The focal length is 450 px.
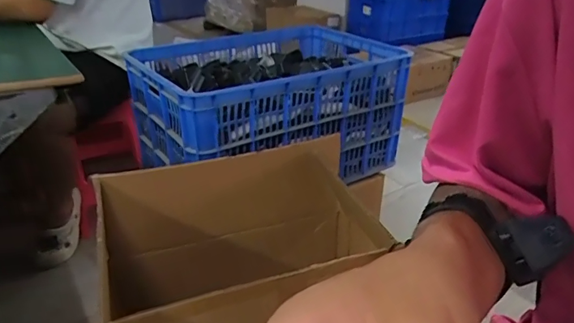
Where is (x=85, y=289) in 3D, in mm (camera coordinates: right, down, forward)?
(-592, 374, 1316)

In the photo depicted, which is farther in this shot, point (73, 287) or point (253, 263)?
point (73, 287)

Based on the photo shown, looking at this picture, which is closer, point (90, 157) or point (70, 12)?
point (70, 12)

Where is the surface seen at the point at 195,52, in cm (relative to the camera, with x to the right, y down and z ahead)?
(-23.0, -27.4, 112.8)

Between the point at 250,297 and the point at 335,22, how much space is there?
8.209 feet

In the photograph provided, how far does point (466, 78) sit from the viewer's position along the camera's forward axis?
1.110 feet

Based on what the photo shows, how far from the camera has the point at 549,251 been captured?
9.89 inches

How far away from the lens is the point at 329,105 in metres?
0.95

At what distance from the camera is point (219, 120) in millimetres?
831

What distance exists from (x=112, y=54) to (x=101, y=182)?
2.629 feet

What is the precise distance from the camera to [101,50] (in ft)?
4.61

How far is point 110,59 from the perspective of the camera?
1451 millimetres

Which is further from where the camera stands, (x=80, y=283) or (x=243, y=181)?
(x=80, y=283)

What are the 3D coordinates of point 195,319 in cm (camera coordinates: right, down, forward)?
(-10.8, 18.7, 53.1)

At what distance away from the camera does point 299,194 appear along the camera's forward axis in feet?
2.99

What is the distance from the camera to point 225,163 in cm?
83.3

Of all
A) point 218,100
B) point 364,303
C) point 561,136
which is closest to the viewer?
point 364,303

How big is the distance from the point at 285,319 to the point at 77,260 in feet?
4.99

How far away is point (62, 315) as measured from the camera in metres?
1.28

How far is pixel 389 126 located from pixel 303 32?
1.258ft

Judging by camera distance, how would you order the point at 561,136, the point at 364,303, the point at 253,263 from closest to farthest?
the point at 364,303, the point at 561,136, the point at 253,263

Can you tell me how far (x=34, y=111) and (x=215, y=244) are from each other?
41.6 centimetres

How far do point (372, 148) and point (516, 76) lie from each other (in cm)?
79.7
